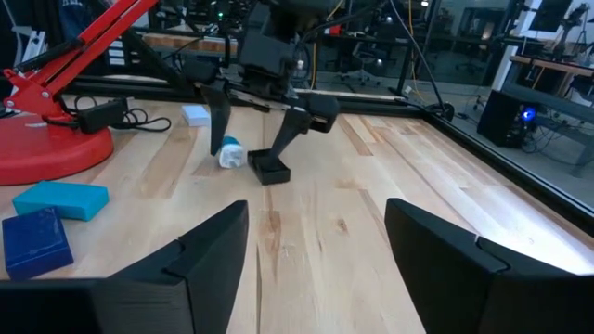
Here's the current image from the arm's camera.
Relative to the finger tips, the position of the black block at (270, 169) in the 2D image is higher.
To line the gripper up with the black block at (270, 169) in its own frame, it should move 1.6 in left and 2.8 in down.
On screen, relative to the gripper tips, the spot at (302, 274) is lower.
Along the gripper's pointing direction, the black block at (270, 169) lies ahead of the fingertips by 9.1 in.
